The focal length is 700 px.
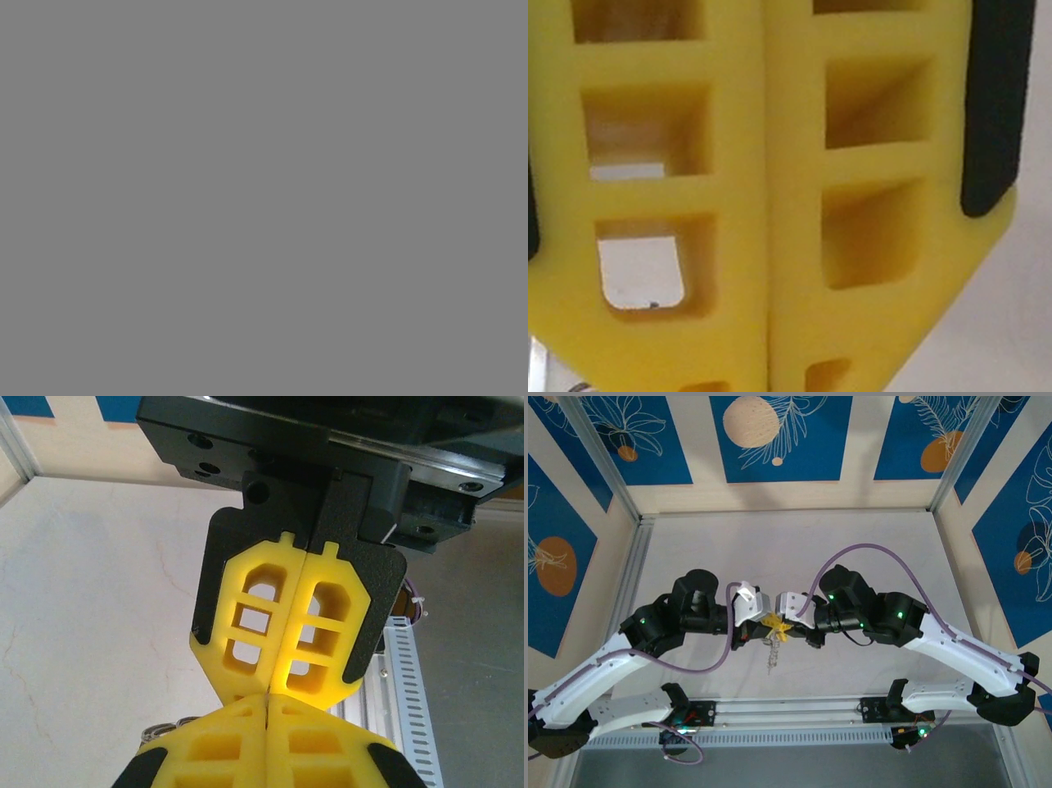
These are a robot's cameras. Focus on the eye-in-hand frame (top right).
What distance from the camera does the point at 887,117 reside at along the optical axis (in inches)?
2.71

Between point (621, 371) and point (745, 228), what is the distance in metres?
0.02

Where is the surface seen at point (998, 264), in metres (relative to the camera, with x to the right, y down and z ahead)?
(0.146, 0.048, 0.493)

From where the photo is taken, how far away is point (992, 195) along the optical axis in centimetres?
6.7

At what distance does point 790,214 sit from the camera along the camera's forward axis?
0.06 metres

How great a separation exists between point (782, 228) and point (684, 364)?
0.01 meters

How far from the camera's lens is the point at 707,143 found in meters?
0.06

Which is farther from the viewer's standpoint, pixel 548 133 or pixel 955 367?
pixel 955 367

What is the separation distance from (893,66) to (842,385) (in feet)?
0.10

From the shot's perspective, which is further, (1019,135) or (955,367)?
(955,367)

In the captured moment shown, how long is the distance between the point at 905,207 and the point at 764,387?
0.072 ft

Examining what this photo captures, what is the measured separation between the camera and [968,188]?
66 millimetres

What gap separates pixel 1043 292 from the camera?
0.49m

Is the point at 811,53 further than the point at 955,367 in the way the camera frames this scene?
No

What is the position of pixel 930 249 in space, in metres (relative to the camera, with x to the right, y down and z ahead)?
(0.013, 0.005, 0.066)

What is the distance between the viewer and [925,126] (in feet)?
0.21

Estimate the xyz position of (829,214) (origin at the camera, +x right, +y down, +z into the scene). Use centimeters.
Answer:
(0.4, 0.2, 7.3)

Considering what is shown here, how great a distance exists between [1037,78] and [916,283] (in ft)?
1.91

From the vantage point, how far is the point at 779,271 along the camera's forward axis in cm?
6.3

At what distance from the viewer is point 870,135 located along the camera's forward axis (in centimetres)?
7.2

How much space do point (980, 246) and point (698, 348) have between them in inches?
1.13
